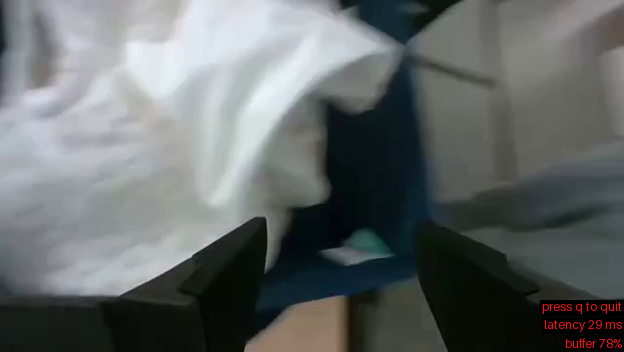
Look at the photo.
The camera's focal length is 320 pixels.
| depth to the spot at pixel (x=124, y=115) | 6.3 in |
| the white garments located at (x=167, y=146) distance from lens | 6.6 in |
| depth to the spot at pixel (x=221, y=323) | 2.6 in |
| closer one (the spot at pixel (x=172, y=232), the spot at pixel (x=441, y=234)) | the spot at pixel (x=441, y=234) |
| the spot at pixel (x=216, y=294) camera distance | 2.5 in |
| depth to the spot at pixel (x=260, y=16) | 6.7 in |
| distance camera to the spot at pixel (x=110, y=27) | 7.1 in |
